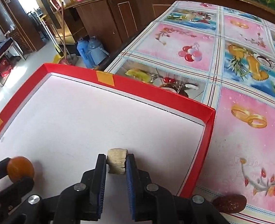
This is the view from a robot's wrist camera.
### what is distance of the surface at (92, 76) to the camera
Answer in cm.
The surface at (92, 76) sits about 17.9cm away.

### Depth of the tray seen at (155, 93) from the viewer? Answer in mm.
Approximately 149mm.

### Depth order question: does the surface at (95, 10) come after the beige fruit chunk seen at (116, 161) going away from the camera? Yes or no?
yes

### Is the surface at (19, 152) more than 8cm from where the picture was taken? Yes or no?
yes

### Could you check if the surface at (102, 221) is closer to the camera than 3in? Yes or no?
no

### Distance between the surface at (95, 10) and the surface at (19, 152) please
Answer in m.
Around 1.409m, point to point.

